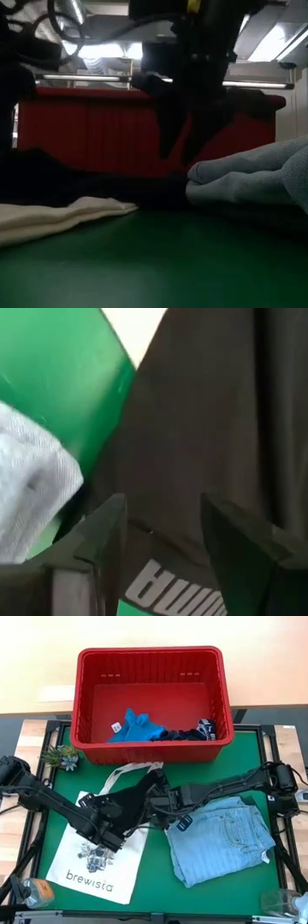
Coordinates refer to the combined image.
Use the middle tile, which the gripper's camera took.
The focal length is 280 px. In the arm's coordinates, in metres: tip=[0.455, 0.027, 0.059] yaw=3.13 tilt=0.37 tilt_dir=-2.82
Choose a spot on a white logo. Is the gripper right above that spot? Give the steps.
White logo: pixel (173, 586)
Where the gripper would land: (121, 475)
Error right in the image ~ 0.039 m
Error up in the image ~ -0.086 m
Image right, in the arm's axes = (cos(yaw), sin(yaw)) = (cos(3.13), sin(3.13)) = (-1.000, 0.012)
Image up, in the arm's axes = (-sin(yaw), cos(yaw)) = (-0.012, -1.000)
Move = error right * image right + error up * image up = 0.039 * (-1.000, 0.012) + (-0.086) * (-0.012, -1.000) = (-0.038, 0.086) m
Goal = tip + move = (0.455, 0.027) + (-0.038, 0.086) = (0.417, 0.113) m
Distance to move = sqrt((-0.038)**2 + 0.086**2) = 0.094 m
Lined up (within 0.02 m)? 0.094 >= 0.02, so no
